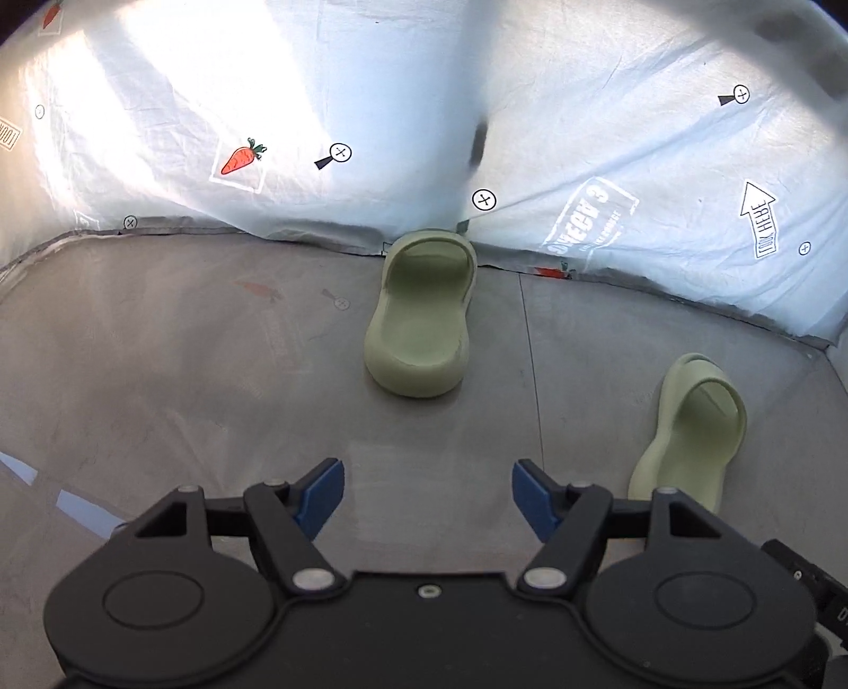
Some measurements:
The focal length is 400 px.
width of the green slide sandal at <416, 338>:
8.8 cm
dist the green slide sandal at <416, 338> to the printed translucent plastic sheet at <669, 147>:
38.4 cm
